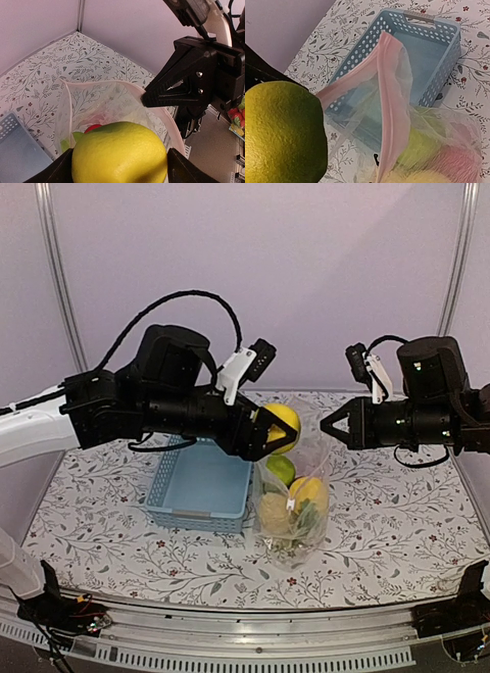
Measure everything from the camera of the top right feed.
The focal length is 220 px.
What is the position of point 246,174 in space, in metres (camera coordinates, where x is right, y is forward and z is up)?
(-0.062, 0.096, -0.043)

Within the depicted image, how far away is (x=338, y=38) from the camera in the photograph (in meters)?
0.676

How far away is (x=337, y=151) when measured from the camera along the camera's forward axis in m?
0.494

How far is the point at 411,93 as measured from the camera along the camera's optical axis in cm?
46.2

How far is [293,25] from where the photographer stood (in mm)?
766

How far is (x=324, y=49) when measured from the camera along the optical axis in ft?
2.254

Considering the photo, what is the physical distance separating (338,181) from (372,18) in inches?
18.34

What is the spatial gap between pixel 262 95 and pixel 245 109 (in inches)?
0.48

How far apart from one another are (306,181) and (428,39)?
1.497 ft

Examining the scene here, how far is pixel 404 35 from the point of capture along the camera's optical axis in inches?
21.40

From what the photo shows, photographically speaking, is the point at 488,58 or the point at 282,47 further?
the point at 282,47

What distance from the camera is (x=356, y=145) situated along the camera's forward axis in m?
0.477

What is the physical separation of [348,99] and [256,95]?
0.423 m

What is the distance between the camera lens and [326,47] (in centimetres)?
68.4

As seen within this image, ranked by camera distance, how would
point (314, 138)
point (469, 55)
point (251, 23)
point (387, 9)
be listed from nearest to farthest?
point (314, 138) < point (469, 55) < point (387, 9) < point (251, 23)

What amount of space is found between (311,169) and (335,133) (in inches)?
16.39

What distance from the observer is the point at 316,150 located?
0.368 ft

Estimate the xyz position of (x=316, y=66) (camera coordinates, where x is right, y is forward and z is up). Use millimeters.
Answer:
(-158, 668, 76)

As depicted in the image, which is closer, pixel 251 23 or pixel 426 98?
pixel 426 98

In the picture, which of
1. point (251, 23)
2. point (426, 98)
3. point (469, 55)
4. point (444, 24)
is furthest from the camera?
point (251, 23)

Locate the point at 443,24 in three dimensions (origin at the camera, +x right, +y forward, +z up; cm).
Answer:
(15.2, 40.8, 13.3)

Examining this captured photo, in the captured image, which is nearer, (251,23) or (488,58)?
(488,58)

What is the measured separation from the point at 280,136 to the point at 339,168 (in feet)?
1.315
